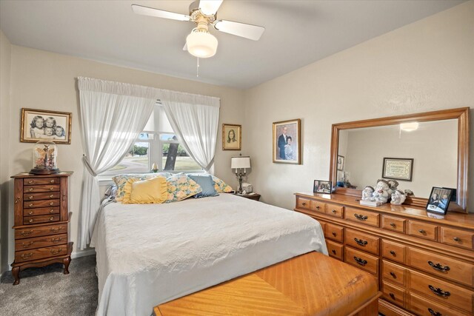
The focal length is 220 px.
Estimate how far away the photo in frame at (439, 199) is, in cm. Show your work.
Edge pixels: (443, 187), (434, 213)
Real size ≈ 22.9 cm
Apparent size = sqrt((443 - 434)^2 + (213 - 187)^2) = 28 px
Depth = focal length * real size / apparent size = 220 * 22.9 / 28 = 179.9 cm
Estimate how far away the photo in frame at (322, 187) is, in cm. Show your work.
Edge pixels: (313, 186), (332, 186)
Real size ≈ 23.9 cm
Apparent size = 332 - 313 = 19 px
Depth = focal length * real size / apparent size = 220 * 23.9 / 19 = 276.7 cm
